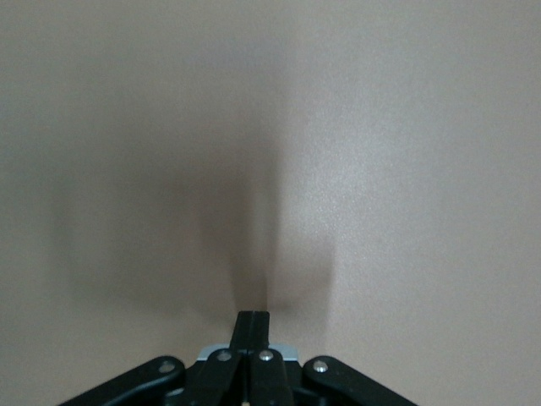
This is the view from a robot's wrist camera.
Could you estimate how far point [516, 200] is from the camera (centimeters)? 14.5 cm, roughly.
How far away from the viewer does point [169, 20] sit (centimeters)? Point [169, 20] sits about 13.3 cm away.
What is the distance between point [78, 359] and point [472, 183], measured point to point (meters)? Looks like 0.200 m.
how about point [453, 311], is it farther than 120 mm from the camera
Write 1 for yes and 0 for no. 1
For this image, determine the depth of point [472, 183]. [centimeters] Point [472, 183] sits about 14.3 cm away.
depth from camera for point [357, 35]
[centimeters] It's about 13.4 cm away.
